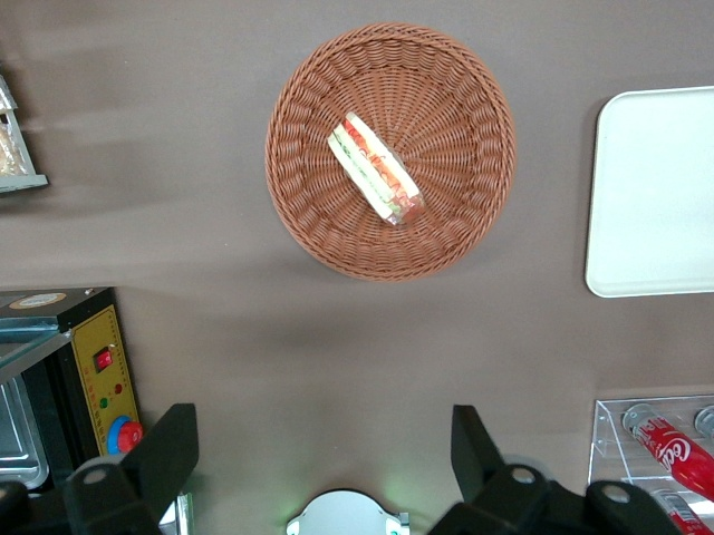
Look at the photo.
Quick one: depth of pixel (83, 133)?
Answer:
I'd estimate 560 millimeters.
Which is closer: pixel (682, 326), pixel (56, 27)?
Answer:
Pixel (56, 27) is nearer the lens.
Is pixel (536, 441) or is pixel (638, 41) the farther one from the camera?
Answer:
Pixel (536, 441).
